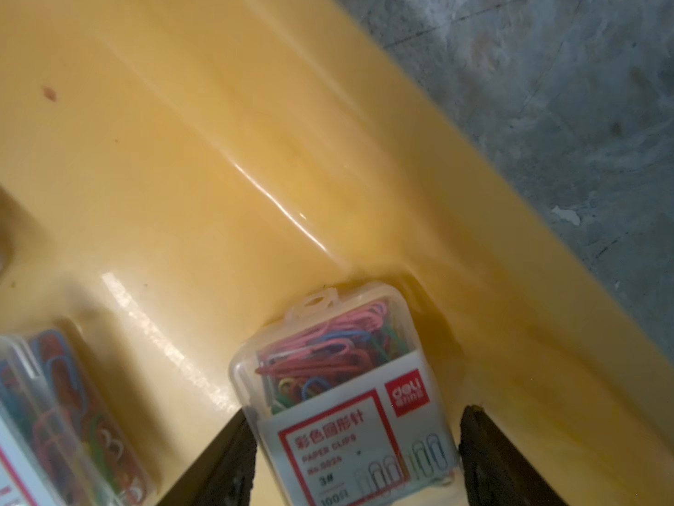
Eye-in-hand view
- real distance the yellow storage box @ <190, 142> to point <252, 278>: 46 millimeters
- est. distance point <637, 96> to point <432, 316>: 106 millimeters
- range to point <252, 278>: 108 millimeters
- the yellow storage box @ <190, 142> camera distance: 103 millimeters
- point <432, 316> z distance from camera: 110 millimeters
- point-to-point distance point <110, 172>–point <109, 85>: 25 millimeters
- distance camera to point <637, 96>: 107 millimeters
